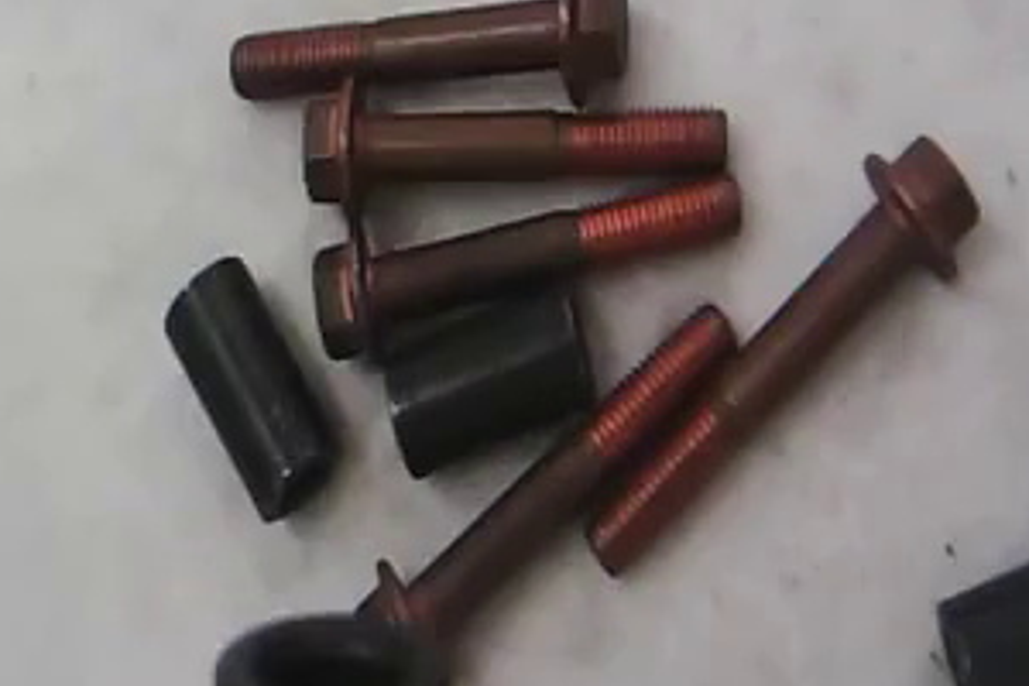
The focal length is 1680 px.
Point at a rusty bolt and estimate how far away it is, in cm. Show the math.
Position in the image: (361, 152)
Edges: (303, 142), (725, 142)
Size in pixels = 725 − 303 = 422 px
True size ≈ 6.8 cm
Distance from the camera = focal length × true size ÷ size in pixels = 1680 × 6.8 ÷ 422 = 27.1 cm
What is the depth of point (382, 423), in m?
0.278
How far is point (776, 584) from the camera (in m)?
0.256
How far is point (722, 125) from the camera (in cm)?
26.4
